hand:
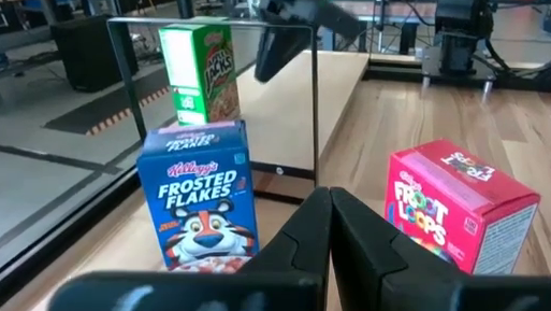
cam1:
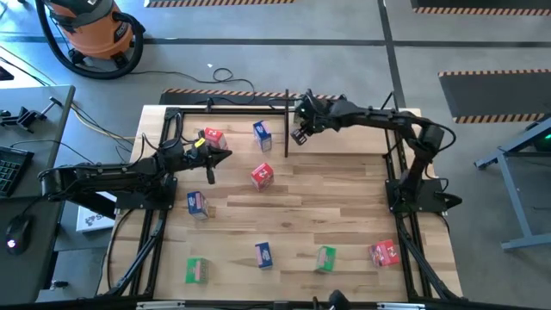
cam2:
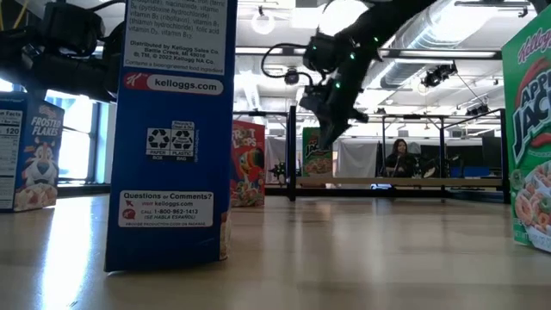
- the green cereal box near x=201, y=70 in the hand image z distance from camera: 37.6 cm
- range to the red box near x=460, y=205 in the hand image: 17.1 cm
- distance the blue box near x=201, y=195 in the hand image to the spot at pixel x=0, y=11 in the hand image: 407.4 cm
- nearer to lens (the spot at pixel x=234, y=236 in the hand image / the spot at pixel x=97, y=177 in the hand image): The spot at pixel x=234, y=236 in the hand image
